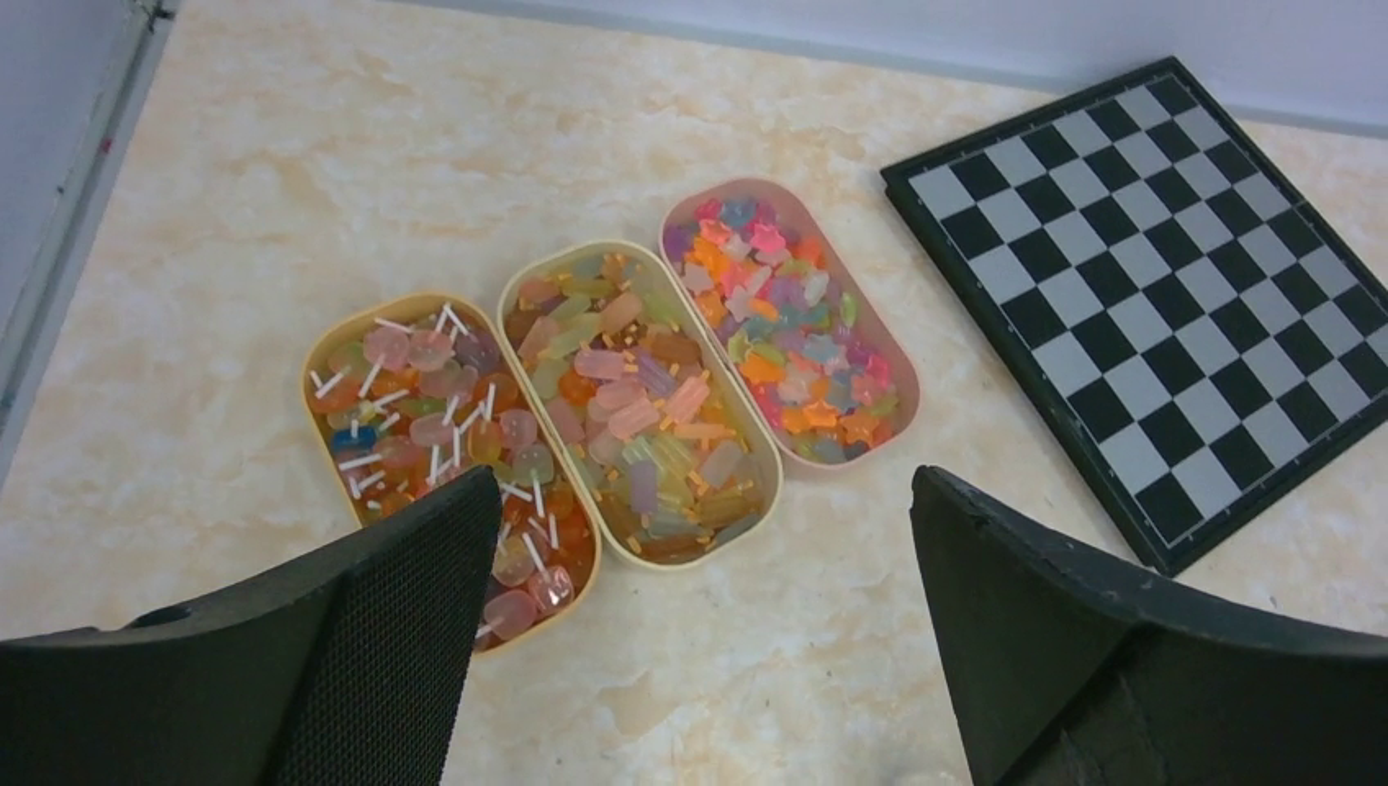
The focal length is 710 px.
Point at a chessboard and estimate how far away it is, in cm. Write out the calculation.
Position in the image: (1164, 287)
Opposite edges: (1043, 109), (1302, 481)
Size in the image = √((1302 − 1043)² + (481 − 109)²) = 453 px
Real size ≈ 31.4 cm
Depth = focal length × real size ÷ size in the image = 710 × 31.4 ÷ 453 = 49.2 cm
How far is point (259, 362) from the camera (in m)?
0.396
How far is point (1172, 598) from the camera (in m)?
0.080
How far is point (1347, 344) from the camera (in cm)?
50.2
